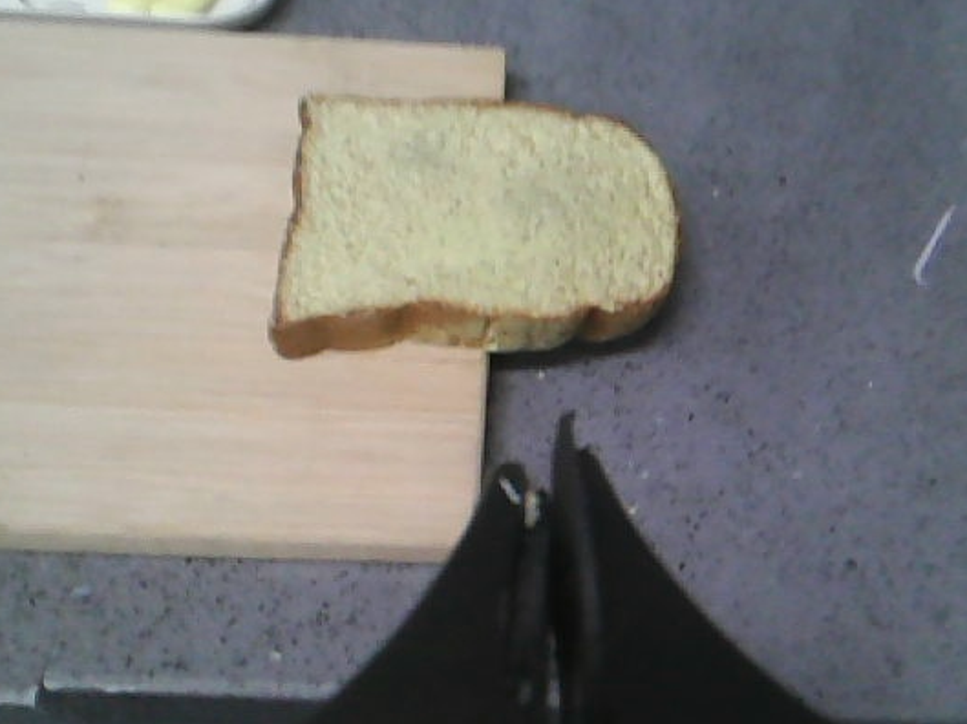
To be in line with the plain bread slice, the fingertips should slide 2.6cm to the left.
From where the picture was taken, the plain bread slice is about 31.9cm away.
